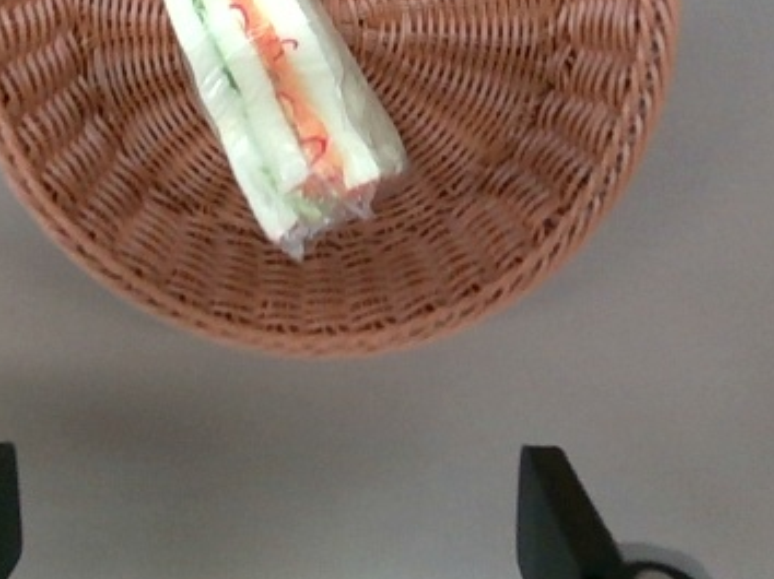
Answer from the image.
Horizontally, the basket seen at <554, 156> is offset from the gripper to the right.
